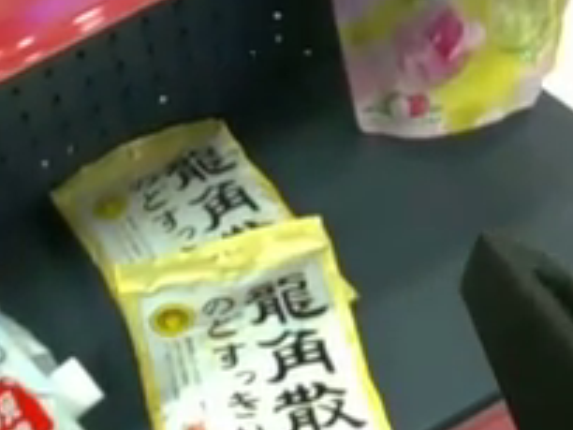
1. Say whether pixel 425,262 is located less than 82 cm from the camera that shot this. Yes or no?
yes
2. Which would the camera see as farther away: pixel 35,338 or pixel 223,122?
pixel 223,122
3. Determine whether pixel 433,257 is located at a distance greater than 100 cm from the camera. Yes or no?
no
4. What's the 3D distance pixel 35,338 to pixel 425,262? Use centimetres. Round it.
25
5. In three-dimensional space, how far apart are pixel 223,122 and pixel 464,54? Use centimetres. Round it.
17
